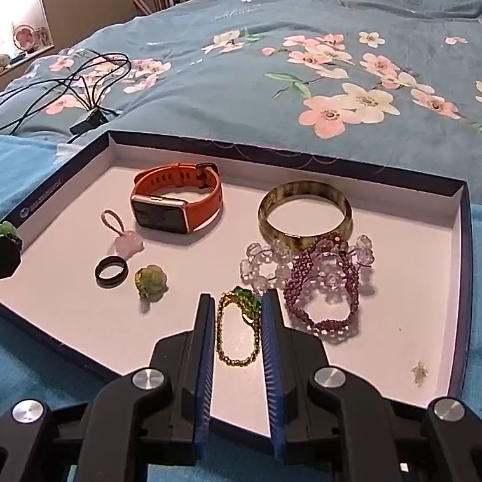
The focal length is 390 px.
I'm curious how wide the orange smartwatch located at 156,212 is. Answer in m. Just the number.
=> 0.062
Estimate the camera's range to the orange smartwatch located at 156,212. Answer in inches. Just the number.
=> 10.1
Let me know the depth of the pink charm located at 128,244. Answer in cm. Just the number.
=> 25.2
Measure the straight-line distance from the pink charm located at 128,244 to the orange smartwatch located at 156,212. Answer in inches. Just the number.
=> 1.1
